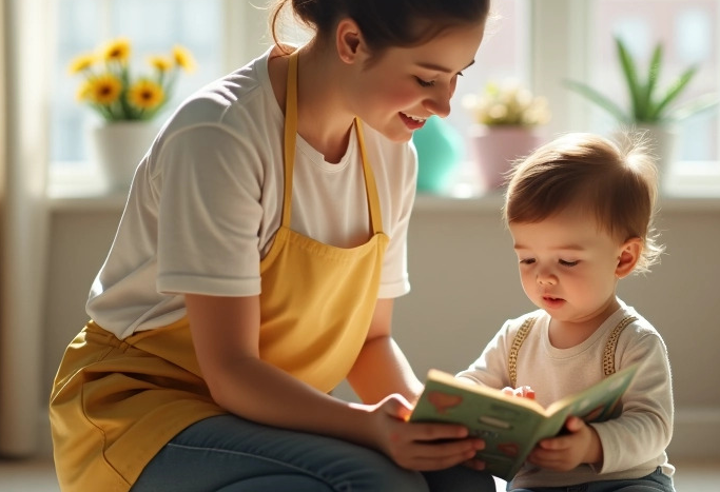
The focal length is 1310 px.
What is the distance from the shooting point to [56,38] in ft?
11.2

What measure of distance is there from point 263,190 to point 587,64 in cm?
193

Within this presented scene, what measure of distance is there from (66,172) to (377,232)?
188cm

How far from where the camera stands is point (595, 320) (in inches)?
65.4

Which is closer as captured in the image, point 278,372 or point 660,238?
point 278,372

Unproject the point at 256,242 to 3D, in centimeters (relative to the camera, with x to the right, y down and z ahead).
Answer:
(-12, 0, 151)

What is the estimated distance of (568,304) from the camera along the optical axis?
1.63 meters

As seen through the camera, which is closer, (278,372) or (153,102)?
(278,372)

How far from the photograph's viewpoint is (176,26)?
3407 millimetres

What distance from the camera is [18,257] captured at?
308 cm

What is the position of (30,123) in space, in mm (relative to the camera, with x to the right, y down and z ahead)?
(-781, -290, 3140)

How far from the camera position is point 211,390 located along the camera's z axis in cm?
152

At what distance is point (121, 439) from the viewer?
1.54m

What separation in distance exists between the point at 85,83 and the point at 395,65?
5.96 feet

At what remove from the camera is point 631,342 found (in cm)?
160

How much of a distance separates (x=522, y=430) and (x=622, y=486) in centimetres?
24

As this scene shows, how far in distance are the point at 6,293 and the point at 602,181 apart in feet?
6.07

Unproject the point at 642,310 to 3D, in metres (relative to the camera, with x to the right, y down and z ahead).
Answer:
(0.69, 0.16, 3.15)

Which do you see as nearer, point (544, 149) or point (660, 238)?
point (544, 149)

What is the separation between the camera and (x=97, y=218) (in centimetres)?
321

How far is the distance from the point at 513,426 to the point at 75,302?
2017 mm
